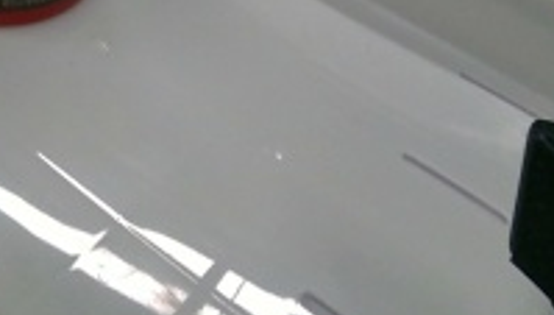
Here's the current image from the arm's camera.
Operator: Can you tell me whether point [218, 104] or point [530, 48] is closer to the camera?
Robot: point [218, 104]
Operator: Find the distance between point [112, 140] and point [530, 48].
Robot: 15.8 cm
Operator: How far back from the lens is point [508, 146]?
Robot: 22.1 cm
Operator: Are the camera and point [112, 140] separated by more than 30 cm? (Y/N)
Robot: N
Operator: Is point [121, 18] farther from the camera than point [40, 202], or is it the other way around?
Robot: point [121, 18]
Operator: How far do you reckon point [40, 202] is from point [508, 146]?
Robot: 15.7 cm
Operator: What is the true 3D distance from point [218, 104] to point [121, 18]?
Robot: 5.0 cm
